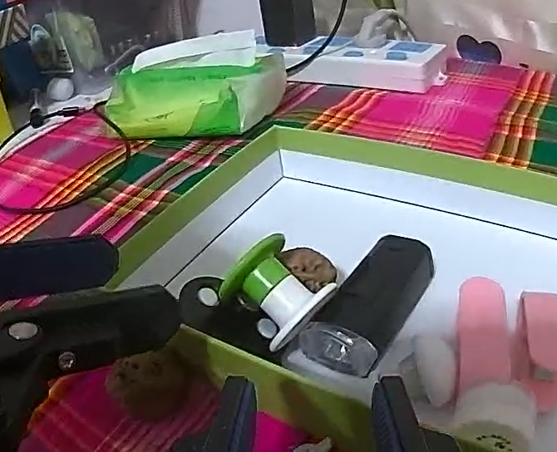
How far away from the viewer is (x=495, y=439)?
0.436 ft

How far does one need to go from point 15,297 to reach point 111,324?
52 millimetres

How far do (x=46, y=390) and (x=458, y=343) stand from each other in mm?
133

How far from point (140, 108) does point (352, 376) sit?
0.983ft

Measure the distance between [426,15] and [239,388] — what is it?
1.527 feet

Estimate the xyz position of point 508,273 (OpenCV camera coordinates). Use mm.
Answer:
(105, 21, 216)

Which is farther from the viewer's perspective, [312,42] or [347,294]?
[312,42]

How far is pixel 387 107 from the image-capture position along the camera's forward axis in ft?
1.281

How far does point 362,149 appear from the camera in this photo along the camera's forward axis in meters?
0.270

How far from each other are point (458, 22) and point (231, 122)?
10.47 inches

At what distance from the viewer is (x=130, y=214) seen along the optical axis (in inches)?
12.24

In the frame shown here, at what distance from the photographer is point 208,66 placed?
38.7 centimetres

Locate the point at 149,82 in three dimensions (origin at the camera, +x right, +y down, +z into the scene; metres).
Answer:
(-0.108, -0.120, 0.407)

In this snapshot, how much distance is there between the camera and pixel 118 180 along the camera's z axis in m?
0.350

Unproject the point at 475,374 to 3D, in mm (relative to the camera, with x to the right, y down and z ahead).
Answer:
(64, 48, 154)

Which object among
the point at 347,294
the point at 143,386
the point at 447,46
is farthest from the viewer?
the point at 447,46

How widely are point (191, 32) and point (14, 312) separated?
62.2cm

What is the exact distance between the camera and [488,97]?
1.297 feet

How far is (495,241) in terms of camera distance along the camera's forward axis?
0.770 ft

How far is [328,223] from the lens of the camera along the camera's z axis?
0.879ft

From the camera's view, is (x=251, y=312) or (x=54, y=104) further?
(x=54, y=104)

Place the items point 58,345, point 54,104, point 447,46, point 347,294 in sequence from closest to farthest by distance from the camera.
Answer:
point 58,345 < point 347,294 < point 447,46 < point 54,104

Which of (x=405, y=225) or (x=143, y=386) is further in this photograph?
(x=405, y=225)
